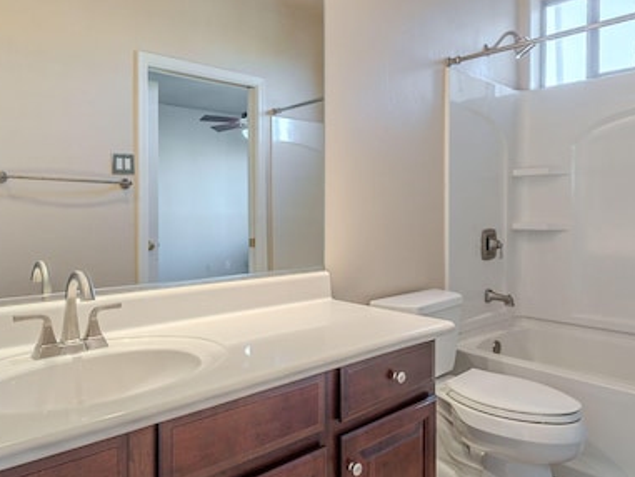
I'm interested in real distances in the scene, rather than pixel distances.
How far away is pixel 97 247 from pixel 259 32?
89cm

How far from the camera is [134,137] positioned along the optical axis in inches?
50.9

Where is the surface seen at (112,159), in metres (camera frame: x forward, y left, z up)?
(1.27, 0.55, 0.21)

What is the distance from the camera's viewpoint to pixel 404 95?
2067 mm

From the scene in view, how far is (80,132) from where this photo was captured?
122 centimetres

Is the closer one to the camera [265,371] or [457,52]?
[265,371]

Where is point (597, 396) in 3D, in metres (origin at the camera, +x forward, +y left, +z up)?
(1.88, -1.13, -0.63)

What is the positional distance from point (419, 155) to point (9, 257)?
1646 millimetres

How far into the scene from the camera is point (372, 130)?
6.35 ft

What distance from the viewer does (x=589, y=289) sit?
2.54m

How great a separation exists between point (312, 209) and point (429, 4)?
120 centimetres

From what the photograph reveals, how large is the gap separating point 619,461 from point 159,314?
6.04 feet

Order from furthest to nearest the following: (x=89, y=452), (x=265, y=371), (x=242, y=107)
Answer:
(x=242, y=107) > (x=265, y=371) > (x=89, y=452)

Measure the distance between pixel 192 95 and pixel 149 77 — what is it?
141 mm

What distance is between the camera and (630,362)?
7.74 ft

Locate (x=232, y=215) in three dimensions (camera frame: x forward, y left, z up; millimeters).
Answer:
(1530, 278, 75)

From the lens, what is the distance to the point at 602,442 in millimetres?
1882

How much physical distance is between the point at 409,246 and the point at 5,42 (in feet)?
5.31

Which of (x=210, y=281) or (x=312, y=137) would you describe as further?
(x=312, y=137)

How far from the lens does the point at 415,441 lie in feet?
4.31

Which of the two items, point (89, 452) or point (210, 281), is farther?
point (210, 281)

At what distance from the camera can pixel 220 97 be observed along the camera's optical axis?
4.89ft

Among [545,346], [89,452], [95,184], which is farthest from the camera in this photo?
[545,346]
